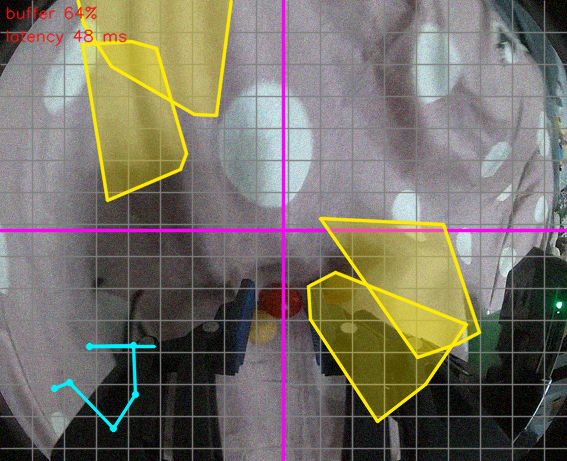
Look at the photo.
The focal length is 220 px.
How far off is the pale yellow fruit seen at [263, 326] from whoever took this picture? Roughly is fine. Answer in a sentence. The range from the camera to the pale yellow fruit seen at [263, 326] is 14 cm.
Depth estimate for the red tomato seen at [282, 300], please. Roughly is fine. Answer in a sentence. From the viewpoint of this photo, the red tomato seen at [282, 300] is 15 cm away.
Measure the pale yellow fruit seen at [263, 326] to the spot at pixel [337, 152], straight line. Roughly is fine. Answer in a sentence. The pale yellow fruit seen at [263, 326] and the spot at pixel [337, 152] are 14 cm apart.
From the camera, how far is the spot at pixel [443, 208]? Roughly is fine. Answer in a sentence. The z-distance from the camera to the spot at pixel [443, 208] is 26 cm.
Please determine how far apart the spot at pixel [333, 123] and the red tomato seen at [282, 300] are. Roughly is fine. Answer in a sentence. The 3D distance between the spot at pixel [333, 123] and the red tomato seen at [282, 300] comes to 13 cm.
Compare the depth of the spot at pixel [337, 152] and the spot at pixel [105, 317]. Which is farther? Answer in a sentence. Of the spot at pixel [337, 152] and the spot at pixel [105, 317], the one farther from the camera is the spot at pixel [337, 152].
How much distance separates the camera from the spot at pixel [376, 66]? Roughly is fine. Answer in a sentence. The spot at pixel [376, 66] lies at roughly 12 cm from the camera.
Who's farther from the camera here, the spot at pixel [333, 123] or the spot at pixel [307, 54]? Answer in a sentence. From the camera's viewpoint, the farther of the spot at pixel [333, 123] and the spot at pixel [307, 54] is the spot at pixel [333, 123].
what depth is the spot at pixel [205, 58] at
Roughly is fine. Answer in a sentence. The distance between the lens and the spot at pixel [205, 58] is 8 cm.
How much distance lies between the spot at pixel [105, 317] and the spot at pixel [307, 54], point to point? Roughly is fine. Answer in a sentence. The direct distance between the spot at pixel [105, 317] and the spot at pixel [307, 54] works out to 19 cm.
